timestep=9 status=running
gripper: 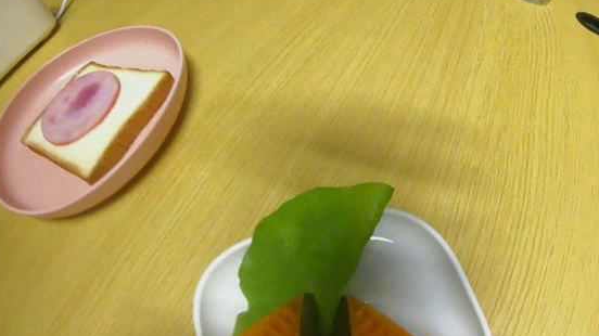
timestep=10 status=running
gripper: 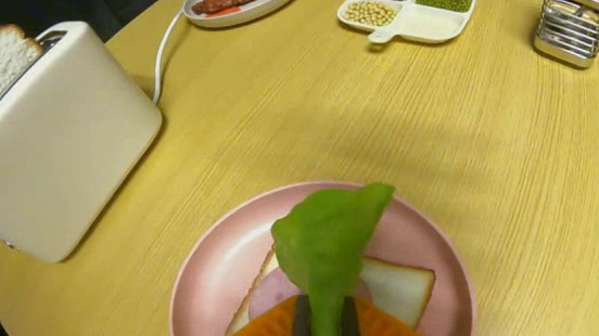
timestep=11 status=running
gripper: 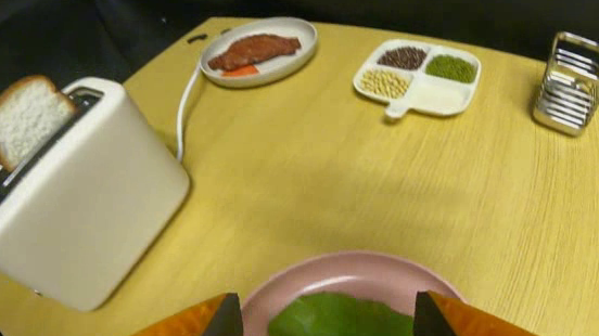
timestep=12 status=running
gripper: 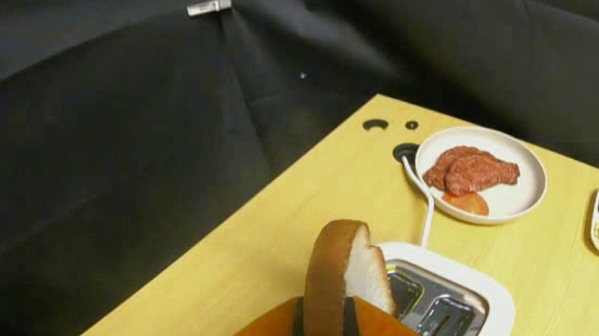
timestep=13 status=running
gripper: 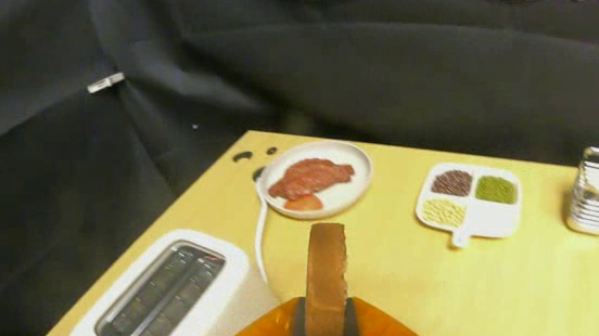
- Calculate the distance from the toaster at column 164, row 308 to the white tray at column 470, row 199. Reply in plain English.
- Roughly 44.8cm.
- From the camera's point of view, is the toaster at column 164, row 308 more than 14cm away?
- Yes.
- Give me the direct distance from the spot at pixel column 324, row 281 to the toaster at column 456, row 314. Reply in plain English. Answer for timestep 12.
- ~10.9cm
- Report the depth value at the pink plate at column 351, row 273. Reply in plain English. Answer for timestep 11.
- Approximately 27.8cm.
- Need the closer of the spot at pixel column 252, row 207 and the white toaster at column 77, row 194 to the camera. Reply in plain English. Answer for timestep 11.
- The white toaster at column 77, row 194 sits closer.
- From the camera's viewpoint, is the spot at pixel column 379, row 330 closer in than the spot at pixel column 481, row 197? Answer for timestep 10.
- Yes.
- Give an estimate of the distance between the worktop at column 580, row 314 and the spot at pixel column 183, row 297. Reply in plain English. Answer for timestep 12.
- It's about 48.0cm.
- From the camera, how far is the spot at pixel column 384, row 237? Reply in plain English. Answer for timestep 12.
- Its depth is about 43.3cm.
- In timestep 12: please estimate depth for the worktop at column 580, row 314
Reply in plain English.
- Maybe 27.9cm.
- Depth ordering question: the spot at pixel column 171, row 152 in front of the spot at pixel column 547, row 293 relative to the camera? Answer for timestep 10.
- No.
